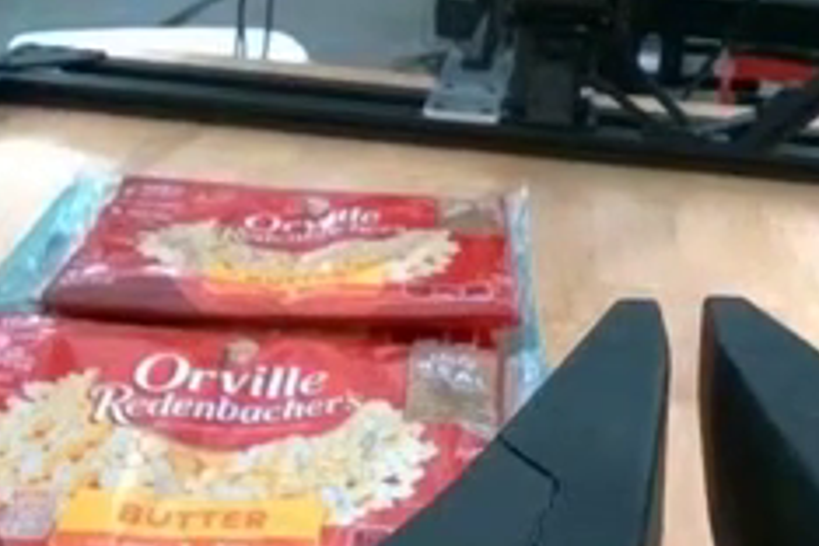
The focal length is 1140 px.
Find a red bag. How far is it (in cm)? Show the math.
Position in the image: (197, 250)
Endpoints: (79, 248), (513, 259)
Span in pixels = sqrt((513 - 79)^2 + (259 - 248)^2) = 434 px
Real span: about 15.4 cm
Depth = focal length * real span / span in pixels = 1140 * 15.4 / 434 = 40.5 cm
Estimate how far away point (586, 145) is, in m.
0.758
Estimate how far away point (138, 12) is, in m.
4.428
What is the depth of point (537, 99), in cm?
76.9
